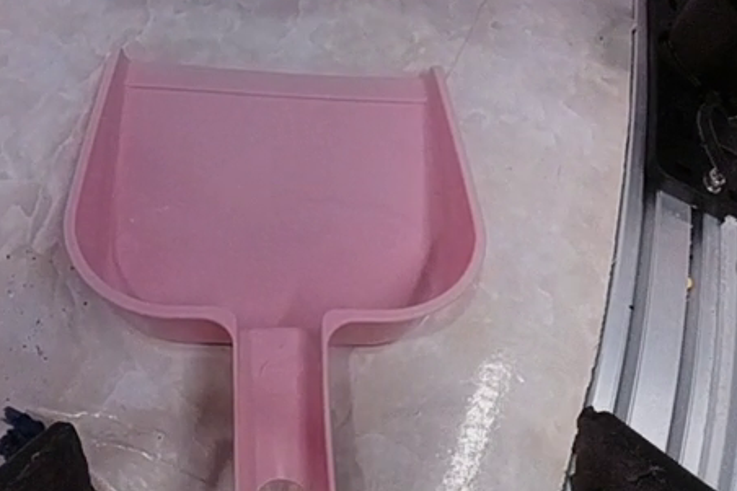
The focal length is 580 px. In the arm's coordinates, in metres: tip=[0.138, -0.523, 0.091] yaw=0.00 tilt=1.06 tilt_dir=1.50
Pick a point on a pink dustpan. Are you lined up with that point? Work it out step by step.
Pink dustpan: at (276, 206)
Spot straight below the gripper: (304, 479)
Gap right in the picture ≈ -0.009 m
Gap up in the picture ≈ 0.100 m
Picture right, in the arm's axes = (cos(yaw), sin(yaw)) = (cos(0.00), sin(0.00)) = (1.000, 0.000)
Picture up, in the arm's axes = (-sin(yaw), cos(yaw)) = (0.000, 1.000)
Move = gap right × picture right + gap up × picture up = -0.009 × (1.000, 0.000) + 0.100 × (0.000, 1.000) = (-0.009, 0.100) m
Goal = tip + move = (0.138, -0.523) + (-0.009, 0.100) = (0.129, -0.423) m
Length of the move = √((-0.009)² + 0.100²) = 0.100 m
Lined up (within 0.02 m)? 0.100 ≥ 0.02, so no
